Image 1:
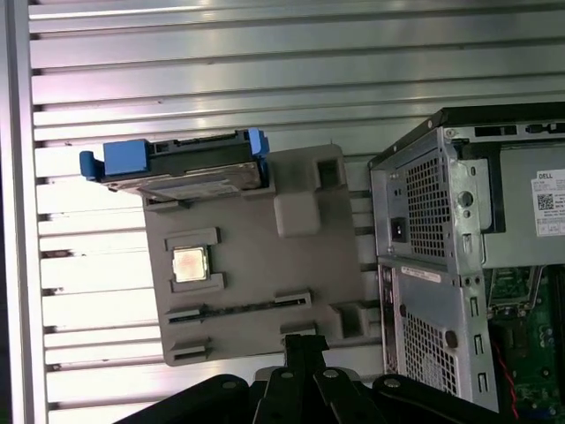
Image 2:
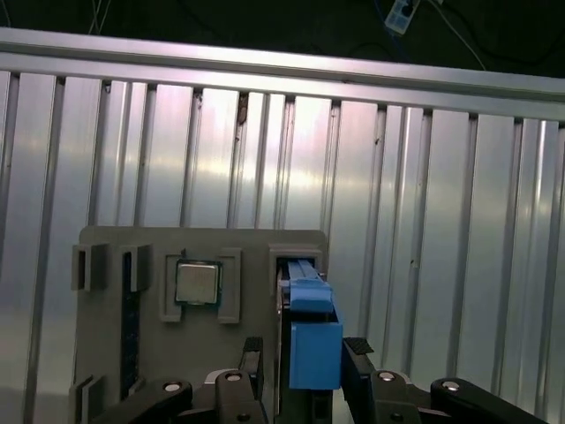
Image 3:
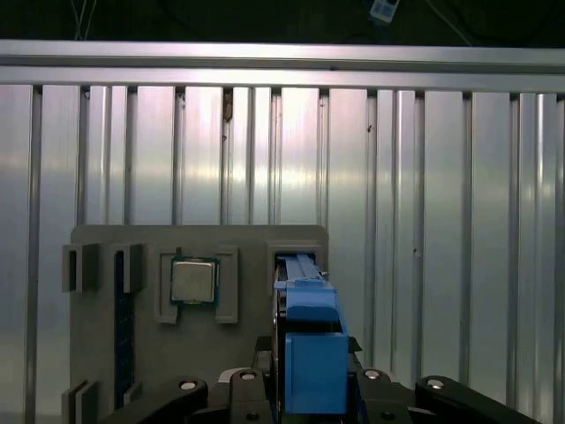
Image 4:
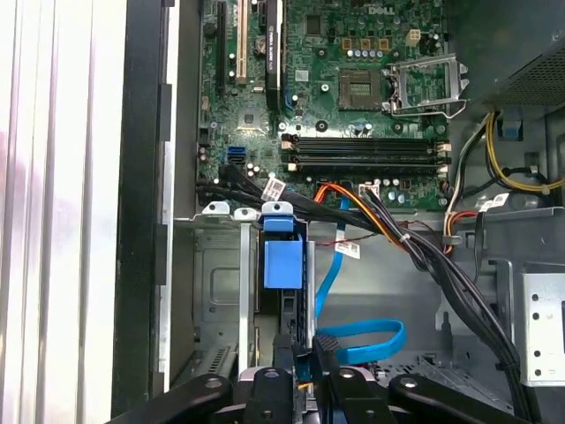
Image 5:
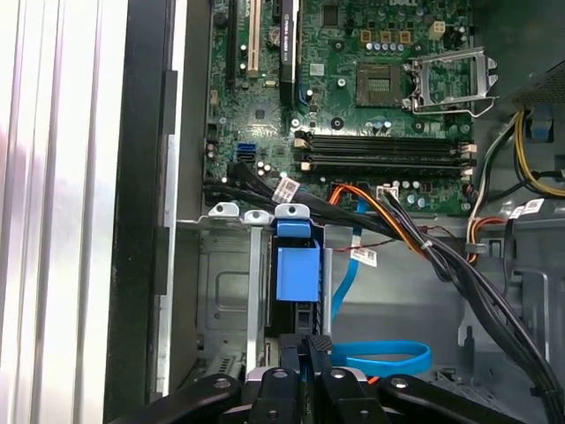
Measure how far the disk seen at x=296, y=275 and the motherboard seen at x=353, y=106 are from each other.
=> 20.8 cm
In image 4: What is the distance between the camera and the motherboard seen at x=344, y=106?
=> 34.4 cm
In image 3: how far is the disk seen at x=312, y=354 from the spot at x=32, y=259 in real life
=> 27.7 cm
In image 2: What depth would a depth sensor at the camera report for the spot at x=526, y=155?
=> 30.2 cm
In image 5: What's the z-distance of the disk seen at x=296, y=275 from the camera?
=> 17.4 cm
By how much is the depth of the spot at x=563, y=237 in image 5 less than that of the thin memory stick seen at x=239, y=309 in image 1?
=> 14.5 cm
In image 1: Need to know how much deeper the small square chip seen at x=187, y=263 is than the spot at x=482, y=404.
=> 15.0 cm
